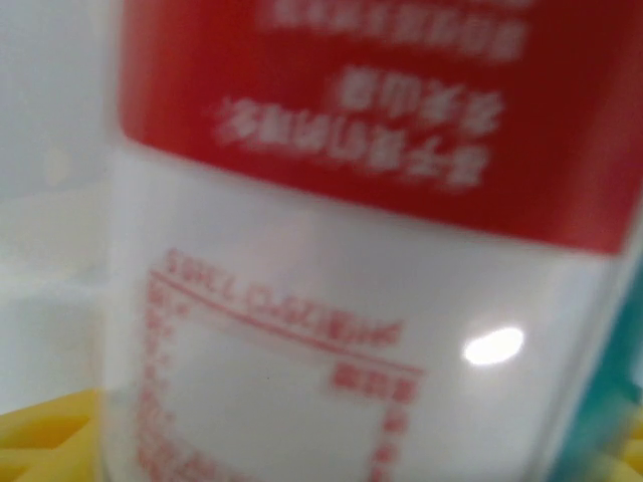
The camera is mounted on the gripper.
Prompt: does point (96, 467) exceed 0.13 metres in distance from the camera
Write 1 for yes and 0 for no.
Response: 0

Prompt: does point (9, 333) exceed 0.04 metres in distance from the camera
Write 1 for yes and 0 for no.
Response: 1

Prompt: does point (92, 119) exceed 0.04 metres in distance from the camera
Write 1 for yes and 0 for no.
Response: 1

